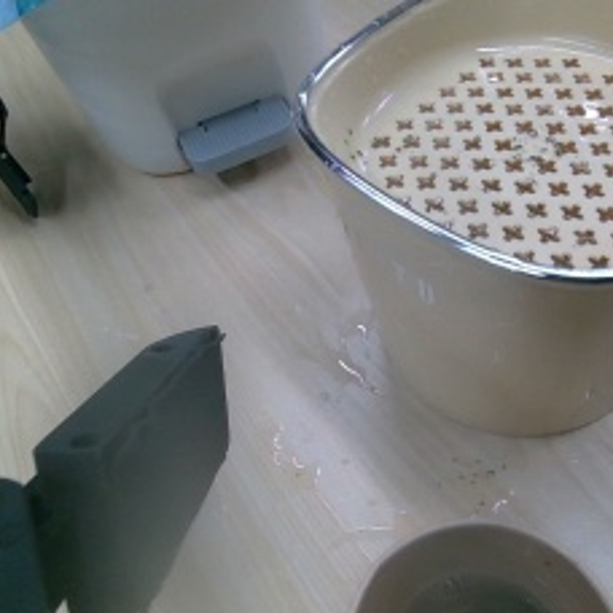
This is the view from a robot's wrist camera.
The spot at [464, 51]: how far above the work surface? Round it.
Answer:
11 centimeters
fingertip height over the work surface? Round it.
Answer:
15 centimeters
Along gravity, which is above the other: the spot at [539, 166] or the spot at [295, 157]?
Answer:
the spot at [539, 166]
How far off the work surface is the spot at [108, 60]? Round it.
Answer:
9 centimeters
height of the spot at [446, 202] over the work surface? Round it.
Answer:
10 centimeters
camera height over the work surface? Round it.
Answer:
25 centimeters
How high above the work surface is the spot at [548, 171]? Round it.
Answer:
10 centimeters
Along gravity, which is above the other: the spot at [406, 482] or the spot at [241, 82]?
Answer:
the spot at [241, 82]
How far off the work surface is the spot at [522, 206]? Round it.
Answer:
10 centimeters
